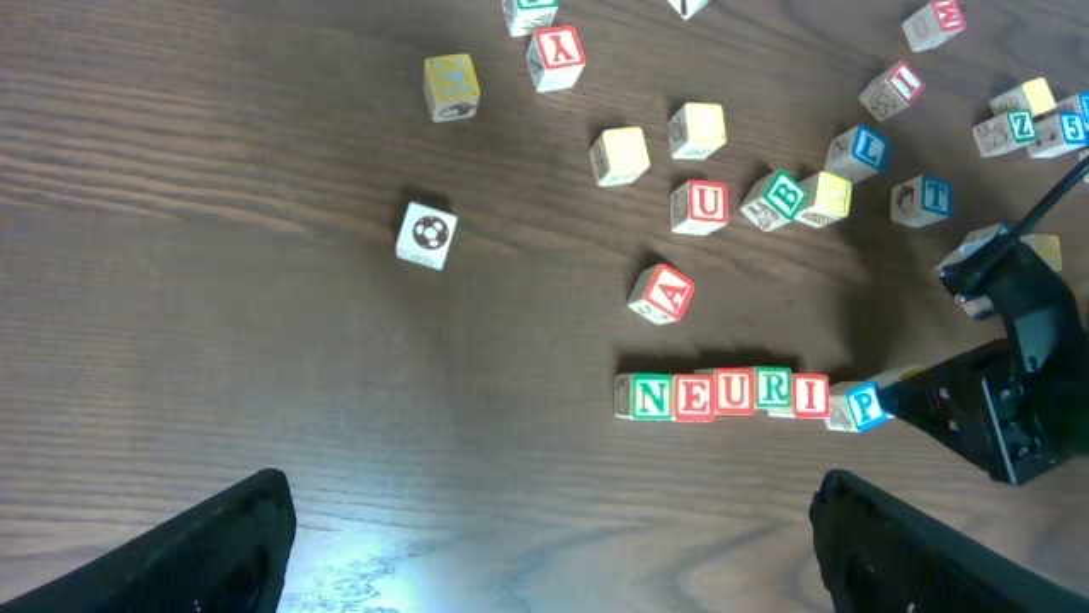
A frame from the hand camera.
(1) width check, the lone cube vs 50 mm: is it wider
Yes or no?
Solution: No.
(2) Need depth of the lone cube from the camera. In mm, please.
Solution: 336 mm.
